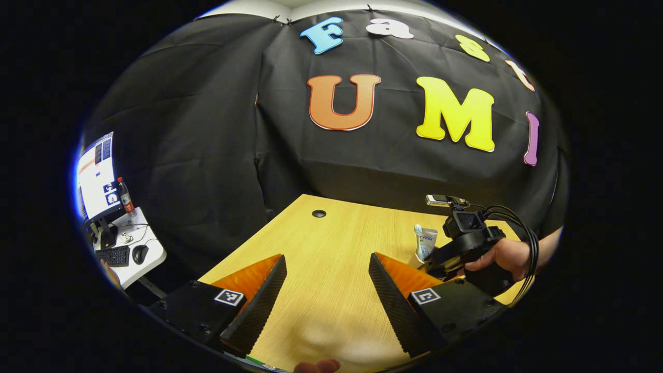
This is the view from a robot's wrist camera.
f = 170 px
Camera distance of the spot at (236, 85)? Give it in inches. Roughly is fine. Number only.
18
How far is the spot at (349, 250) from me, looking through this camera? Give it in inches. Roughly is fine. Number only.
16
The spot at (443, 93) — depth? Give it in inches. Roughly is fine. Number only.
15
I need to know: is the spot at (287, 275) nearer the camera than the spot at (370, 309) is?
No
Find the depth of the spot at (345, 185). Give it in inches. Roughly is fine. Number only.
25
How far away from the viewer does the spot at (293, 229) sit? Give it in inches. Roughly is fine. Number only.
19
